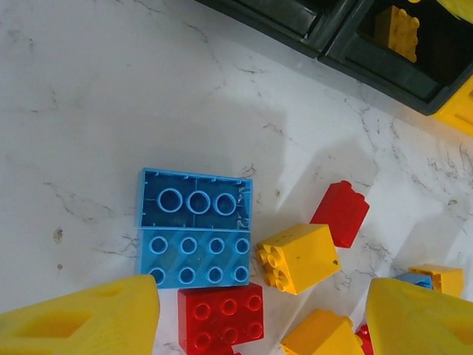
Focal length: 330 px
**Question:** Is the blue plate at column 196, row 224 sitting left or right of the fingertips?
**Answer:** left

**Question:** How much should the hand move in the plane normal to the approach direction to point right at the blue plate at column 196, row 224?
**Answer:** left: 0.038 meters / down: 0.037 meters

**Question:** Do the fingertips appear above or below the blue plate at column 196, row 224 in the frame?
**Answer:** below

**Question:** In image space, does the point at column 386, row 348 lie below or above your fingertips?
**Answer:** below

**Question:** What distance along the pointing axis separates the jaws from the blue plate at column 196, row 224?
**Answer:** 0.085 meters

